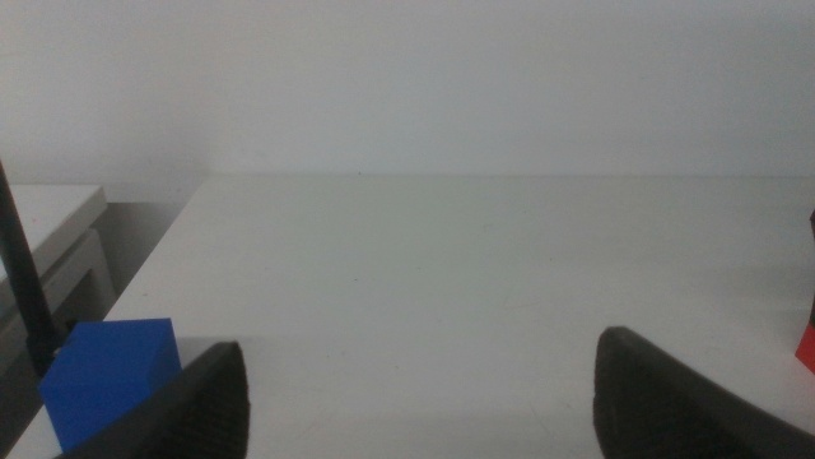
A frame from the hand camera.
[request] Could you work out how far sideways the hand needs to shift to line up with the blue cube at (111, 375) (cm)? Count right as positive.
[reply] -15.4
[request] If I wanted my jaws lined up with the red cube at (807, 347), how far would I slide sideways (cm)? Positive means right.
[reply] 25.6
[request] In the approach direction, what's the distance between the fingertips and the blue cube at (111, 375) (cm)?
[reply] 14.9
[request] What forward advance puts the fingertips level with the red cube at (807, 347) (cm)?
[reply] 22.1
